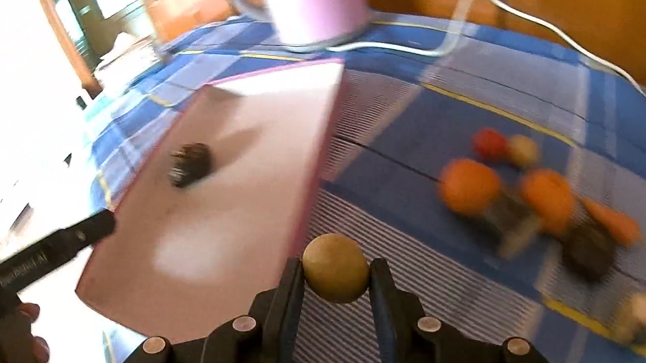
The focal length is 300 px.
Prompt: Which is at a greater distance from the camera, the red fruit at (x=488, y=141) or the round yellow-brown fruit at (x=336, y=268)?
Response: red fruit

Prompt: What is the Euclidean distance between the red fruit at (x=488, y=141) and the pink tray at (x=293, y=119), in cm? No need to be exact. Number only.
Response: 18

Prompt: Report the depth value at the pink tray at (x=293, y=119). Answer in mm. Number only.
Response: 294

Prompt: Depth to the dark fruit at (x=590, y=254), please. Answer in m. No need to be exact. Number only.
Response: 0.13

